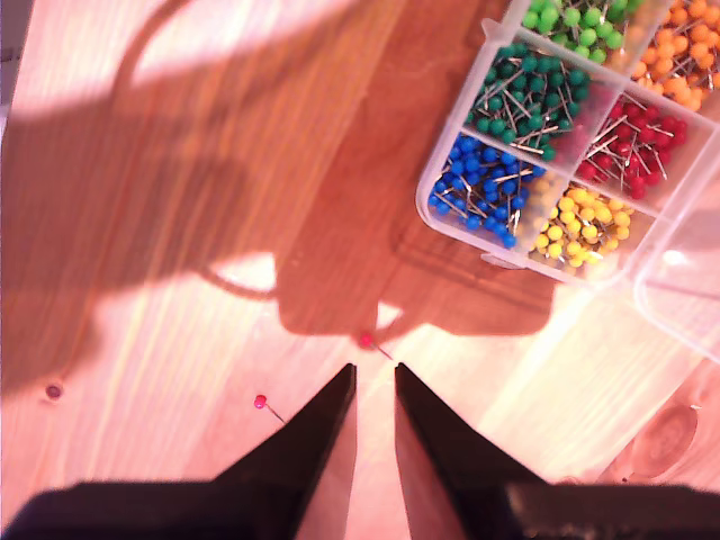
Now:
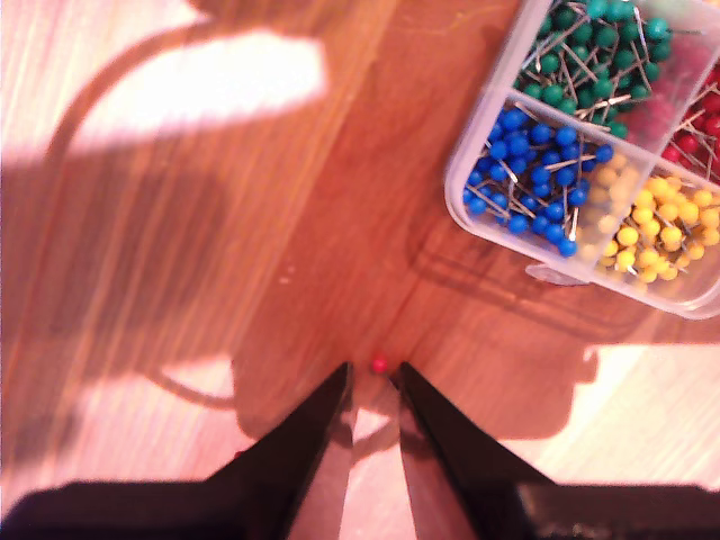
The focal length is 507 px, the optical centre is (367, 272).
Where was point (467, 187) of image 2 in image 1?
[434, 194]
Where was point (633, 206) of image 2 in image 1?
[560, 210]
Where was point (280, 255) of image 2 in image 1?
[292, 243]
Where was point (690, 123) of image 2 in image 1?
[606, 146]
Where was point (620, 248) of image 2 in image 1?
[550, 241]
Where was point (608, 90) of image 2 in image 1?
[539, 124]
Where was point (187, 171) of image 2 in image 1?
[221, 179]
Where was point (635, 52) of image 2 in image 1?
[560, 94]
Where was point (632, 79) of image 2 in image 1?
[559, 114]
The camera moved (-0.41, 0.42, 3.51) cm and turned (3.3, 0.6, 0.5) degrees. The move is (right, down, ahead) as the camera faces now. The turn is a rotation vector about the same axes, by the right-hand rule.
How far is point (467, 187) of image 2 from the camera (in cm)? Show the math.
Same point in image 1: (434, 194)
Lens distortion: small
With the camera's turn undone = (434, 194) rotated by (-3.3, -0.6, -0.5) degrees = (428, 223)
Disparity in x = 428 − 467 = -39 px
Pixels from centre = 428 − 367 = 61 px
Depth = (focal length × move right − pixels from centre × move ahead) ÷ disparity = (507 × (-0.41) − 61 × 3.51) ÷ (-39) = (-207.87 − 214.11) ÷ (-39) = -421.98 ÷ (-39) = 10.8 cm
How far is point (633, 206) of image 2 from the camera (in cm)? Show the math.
Same point in image 1: (560, 210)
Lens distortion: small
With the camera's turn undone = (560, 210) rotated by (-3.3, -0.6, -0.5) degrees = (553, 238)
Disparity in x = 553 − 633 = -80 px
Pixels from centre = 553 − 367 = 186 px
Depth = (focal length × move right − pixels from centre × move ahead) ÷ disparity = (507 × (-0.41) − 186 × 3.51) ÷ (-80) = (-207.87 − 652.86) ÷ (-80) = -860.73 ÷ (-80) = 10.8 cm
